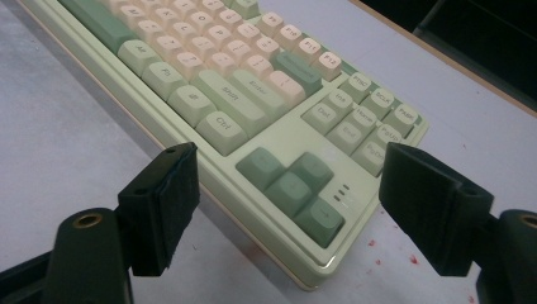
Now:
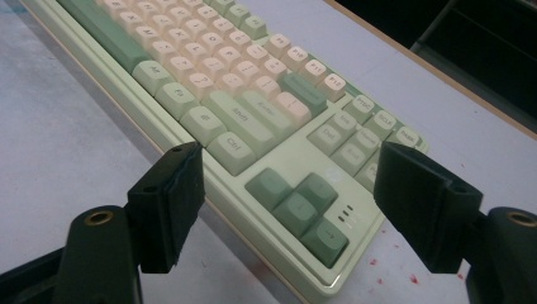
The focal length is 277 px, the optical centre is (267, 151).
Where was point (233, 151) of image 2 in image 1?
[223, 130]
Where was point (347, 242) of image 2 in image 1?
[343, 221]
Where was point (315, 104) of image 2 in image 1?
[310, 83]
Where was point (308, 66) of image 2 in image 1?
[302, 44]
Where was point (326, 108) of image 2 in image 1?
[321, 87]
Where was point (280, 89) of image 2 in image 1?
[273, 68]
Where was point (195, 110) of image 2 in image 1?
[183, 90]
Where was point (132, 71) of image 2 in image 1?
[117, 51]
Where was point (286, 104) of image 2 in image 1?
[279, 83]
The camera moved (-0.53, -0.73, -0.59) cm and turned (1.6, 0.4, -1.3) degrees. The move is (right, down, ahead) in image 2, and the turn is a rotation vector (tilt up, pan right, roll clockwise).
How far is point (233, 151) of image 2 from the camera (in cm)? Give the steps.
Same point in image 1: (223, 130)
Lens distortion: small
With the camera's turn undone = (223, 130) rotated by (-1.6, -0.4, 1.3) degrees = (221, 137)
Parallax in y = 137 − 151 = -14 px
Pixels from centre = 137 − 151 = -14 px
Depth = (focal length × move down − pixels from centre × move ahead) ÷ parallax = (277 × (-0.73) − (-14) × (-0.59)) ÷ (-14) = (-202.21 − 8.26) ÷ (-14) = -210.47 ÷ (-14) = 15.0 cm
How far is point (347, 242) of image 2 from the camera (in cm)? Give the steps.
Same point in image 1: (343, 221)
Lens distortion: small
With the camera's turn undone = (343, 221) rotated by (-1.6, -0.4, 1.3) degrees = (340, 231)
Parallax in y = 231 − 242 = -11 px
Pixels from centre = 231 − 151 = 80 px
Depth = (focal length × move down − pixels from centre × move ahead) ÷ parallax = (277 × (-0.73) − 80 × (-0.59)) ÷ (-11) = (-202.21 − (-47.2)) ÷ (-11) = -155.01 ÷ (-11) = 14.1 cm
